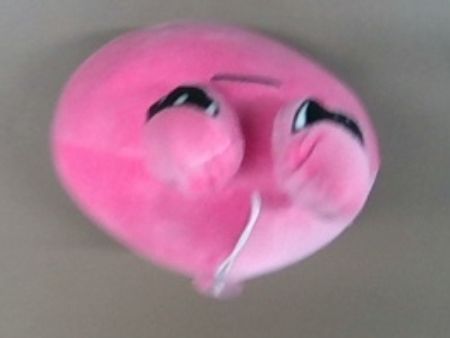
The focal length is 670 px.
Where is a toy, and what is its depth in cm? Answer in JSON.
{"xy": [215, 150], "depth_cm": 29.0}
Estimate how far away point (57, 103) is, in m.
0.466
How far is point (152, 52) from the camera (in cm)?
35.9
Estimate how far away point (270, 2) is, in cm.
45.0
